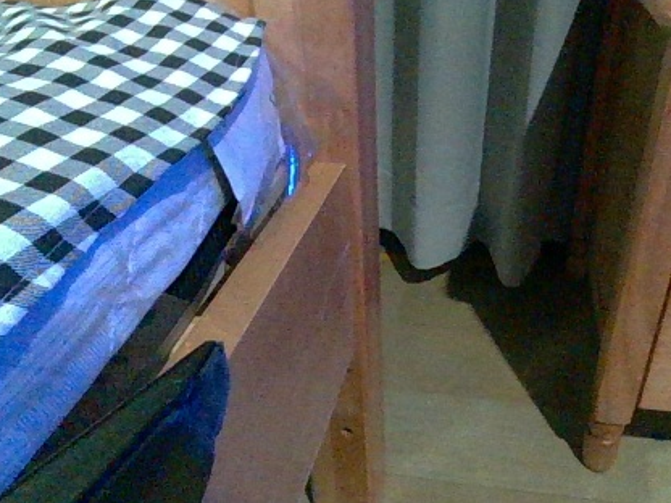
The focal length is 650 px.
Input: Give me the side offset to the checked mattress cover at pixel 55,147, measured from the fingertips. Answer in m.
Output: Left 0.140 meters
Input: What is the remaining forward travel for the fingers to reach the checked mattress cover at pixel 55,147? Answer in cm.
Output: 13.6 centimeters
